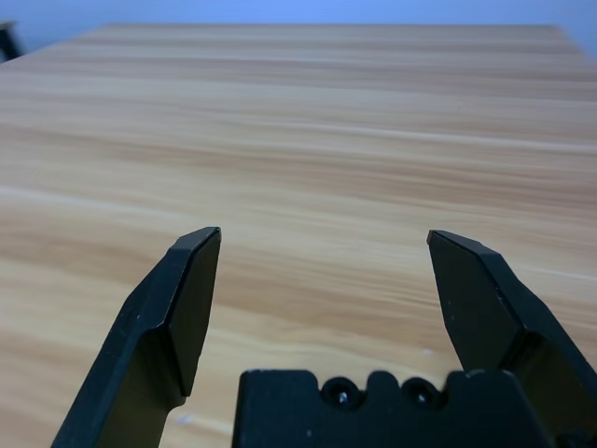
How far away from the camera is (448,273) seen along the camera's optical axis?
11.6 cm

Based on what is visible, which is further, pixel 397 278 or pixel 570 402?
pixel 397 278

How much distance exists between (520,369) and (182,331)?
7.9 cm

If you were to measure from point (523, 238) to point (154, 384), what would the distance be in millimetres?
268

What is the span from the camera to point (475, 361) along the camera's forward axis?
96 millimetres

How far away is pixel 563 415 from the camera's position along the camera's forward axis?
0.07 m

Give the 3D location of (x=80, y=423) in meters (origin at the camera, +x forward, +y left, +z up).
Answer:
(0.061, 0.035, -0.033)

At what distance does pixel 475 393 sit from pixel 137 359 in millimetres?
63

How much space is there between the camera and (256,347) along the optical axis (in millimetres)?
215

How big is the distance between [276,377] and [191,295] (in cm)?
4.3

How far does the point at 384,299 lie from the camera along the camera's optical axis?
0.759ft

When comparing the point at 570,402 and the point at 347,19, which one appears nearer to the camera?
the point at 570,402

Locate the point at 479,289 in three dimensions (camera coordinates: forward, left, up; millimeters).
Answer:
(96, -49, -17)

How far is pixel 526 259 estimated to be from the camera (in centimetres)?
24.8

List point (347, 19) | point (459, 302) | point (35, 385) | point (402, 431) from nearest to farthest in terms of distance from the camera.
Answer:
point (402, 431) < point (459, 302) < point (35, 385) < point (347, 19)

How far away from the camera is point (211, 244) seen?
0.12 metres

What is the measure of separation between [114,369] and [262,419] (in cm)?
3.2

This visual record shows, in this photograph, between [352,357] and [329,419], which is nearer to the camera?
[329,419]

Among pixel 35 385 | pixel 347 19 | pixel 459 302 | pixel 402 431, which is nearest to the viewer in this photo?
pixel 402 431

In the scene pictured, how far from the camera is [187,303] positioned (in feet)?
0.31

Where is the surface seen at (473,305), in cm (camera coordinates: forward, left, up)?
(9.9, -4.9, -2.2)

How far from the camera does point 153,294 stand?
0.09 meters
